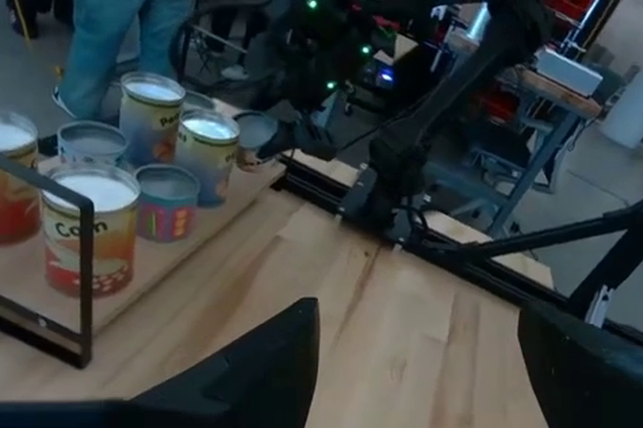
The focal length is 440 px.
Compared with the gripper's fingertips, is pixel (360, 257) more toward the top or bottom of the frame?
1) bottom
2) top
2
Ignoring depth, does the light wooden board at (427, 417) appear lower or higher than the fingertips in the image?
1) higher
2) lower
2
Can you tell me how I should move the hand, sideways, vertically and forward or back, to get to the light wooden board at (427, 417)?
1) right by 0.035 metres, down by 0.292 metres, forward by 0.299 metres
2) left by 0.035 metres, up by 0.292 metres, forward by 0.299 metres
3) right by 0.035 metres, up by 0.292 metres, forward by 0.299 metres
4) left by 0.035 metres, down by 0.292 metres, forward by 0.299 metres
1
